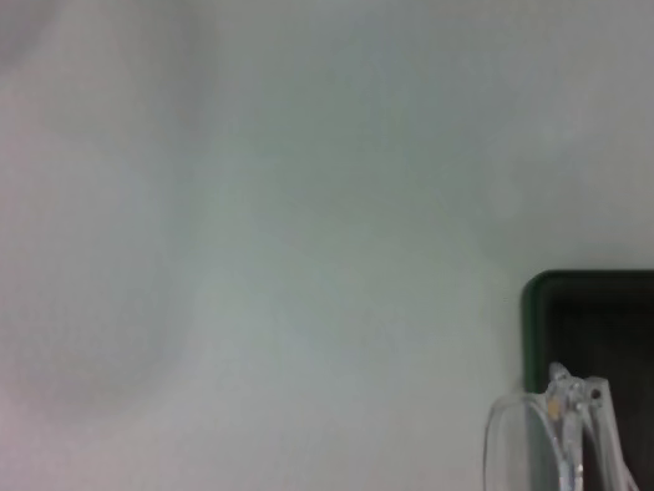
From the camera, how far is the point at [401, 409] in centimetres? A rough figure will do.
27 cm
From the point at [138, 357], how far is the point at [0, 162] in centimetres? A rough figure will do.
9 cm
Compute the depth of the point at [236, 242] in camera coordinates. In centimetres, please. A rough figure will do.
28 cm
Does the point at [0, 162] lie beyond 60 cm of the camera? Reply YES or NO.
NO
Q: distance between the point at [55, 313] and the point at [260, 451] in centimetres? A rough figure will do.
9 cm
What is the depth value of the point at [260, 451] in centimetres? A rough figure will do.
26 cm
